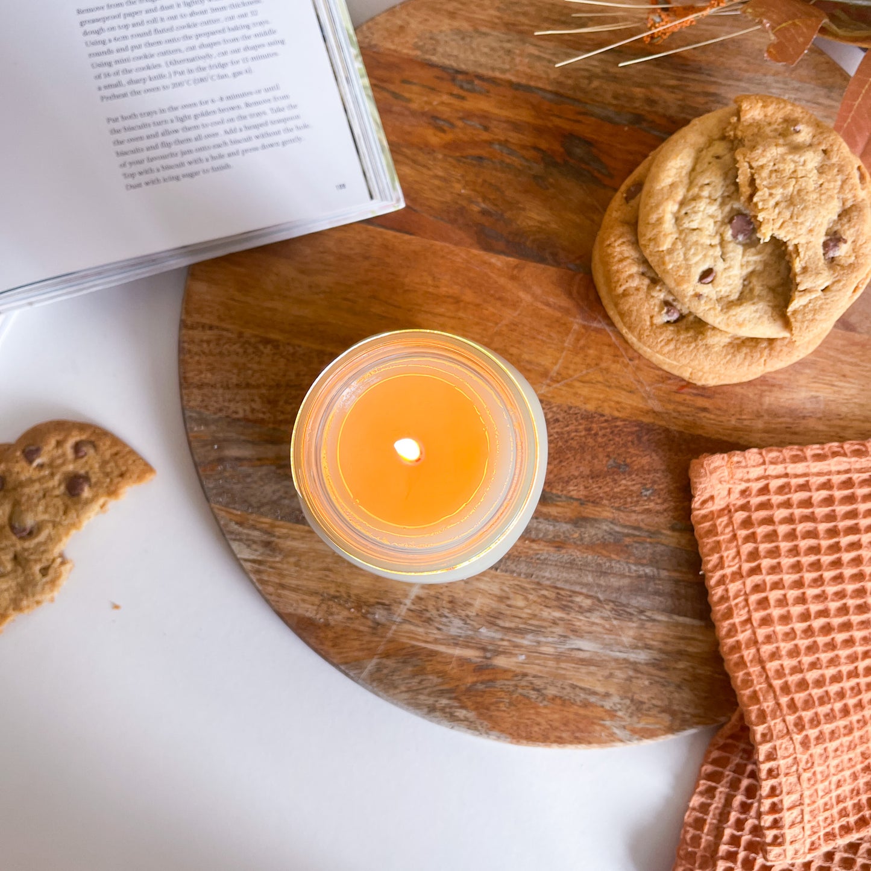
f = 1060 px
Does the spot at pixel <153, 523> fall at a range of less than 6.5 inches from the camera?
no
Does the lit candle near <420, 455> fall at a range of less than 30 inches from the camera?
yes
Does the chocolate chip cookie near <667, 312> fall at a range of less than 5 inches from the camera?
no
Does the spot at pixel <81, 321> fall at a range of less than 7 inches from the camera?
no
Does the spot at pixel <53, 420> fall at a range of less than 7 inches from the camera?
no
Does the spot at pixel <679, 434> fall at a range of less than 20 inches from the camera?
yes
